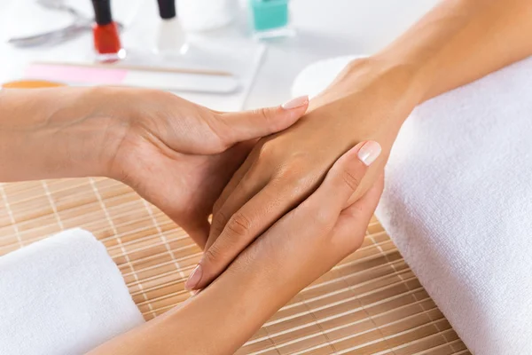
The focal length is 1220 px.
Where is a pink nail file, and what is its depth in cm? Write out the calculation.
Location: (133, 79)
Opposite edges: (25, 72), (238, 86)
Size in the image = sqrt((238 - 25)^2 + (86 - 72)^2) = 213 px
Actual size ≈ 17.0 cm
Depth = focal length * actual size / size in the image = 1220 * 17.0 / 213 = 97.4 cm
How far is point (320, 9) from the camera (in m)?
1.063
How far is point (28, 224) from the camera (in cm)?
81.7
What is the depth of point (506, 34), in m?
0.824
